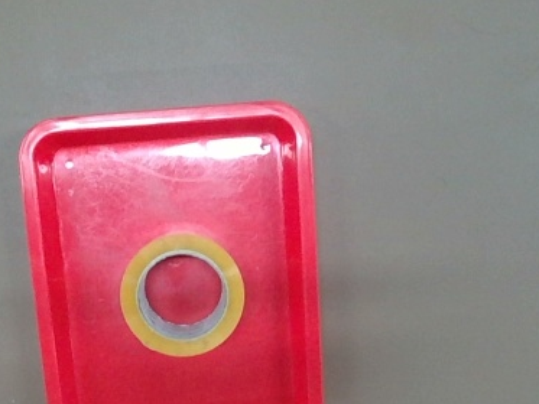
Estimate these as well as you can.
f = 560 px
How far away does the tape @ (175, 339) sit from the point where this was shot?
It's 50.5 cm away.
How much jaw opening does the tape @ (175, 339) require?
Just about 11.0 cm.
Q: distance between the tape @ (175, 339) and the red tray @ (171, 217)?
Straight line: 11.9 cm.
